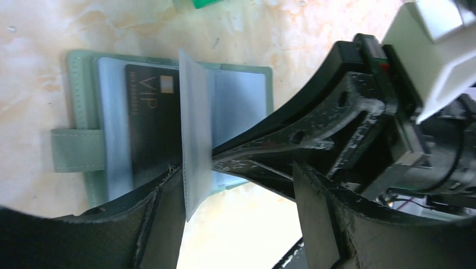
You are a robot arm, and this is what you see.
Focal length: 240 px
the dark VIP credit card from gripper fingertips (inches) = 3
